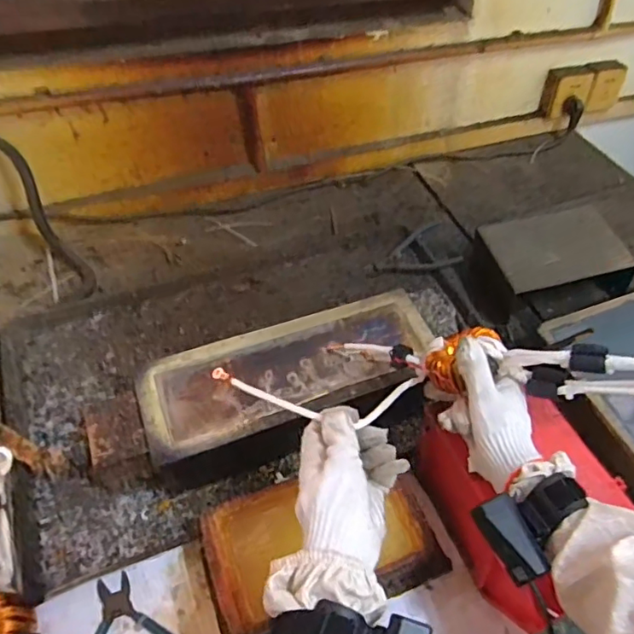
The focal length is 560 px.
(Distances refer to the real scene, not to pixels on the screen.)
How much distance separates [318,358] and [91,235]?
1.659 ft

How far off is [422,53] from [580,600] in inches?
37.27

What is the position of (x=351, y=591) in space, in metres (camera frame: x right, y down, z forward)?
(0.025, 0.186, 0.367)

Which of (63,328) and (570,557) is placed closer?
(570,557)

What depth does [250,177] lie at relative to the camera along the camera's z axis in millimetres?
1081

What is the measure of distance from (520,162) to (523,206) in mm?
189

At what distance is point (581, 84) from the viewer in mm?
1135

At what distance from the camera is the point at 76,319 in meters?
0.859

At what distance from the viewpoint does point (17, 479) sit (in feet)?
2.214

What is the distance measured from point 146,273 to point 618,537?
77.1 cm

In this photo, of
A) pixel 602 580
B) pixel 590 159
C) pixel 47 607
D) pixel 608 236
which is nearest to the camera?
pixel 602 580

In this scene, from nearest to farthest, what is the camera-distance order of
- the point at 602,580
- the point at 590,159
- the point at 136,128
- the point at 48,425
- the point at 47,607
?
the point at 602,580 < the point at 47,607 < the point at 48,425 < the point at 136,128 < the point at 590,159

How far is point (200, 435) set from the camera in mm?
612

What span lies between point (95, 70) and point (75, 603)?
71.6 centimetres

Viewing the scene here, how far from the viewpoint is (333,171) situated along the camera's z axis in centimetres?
110.4

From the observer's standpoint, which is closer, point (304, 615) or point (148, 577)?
point (304, 615)

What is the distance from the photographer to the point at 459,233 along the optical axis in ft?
3.246

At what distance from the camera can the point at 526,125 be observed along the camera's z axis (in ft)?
3.869

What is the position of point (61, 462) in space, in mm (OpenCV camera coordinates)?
(-267, 160, 657)

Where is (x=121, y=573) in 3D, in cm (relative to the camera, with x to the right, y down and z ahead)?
(-19.2, 26.5, 60.0)

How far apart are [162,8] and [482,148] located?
0.635m

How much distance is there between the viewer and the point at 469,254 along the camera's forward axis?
951 mm

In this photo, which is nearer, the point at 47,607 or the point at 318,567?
the point at 318,567
